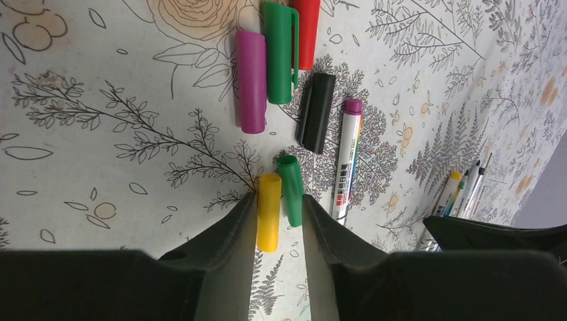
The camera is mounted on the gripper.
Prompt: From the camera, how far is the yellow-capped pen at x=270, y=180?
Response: Approx. 5.6in

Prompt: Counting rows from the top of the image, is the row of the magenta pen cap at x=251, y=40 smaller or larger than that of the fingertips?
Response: Smaller

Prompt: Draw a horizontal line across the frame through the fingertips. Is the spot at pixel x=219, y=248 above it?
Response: No

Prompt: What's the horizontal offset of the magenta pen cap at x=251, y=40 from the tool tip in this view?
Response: 0.4in left

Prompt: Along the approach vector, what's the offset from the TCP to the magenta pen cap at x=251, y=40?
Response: Approx. 1.0in

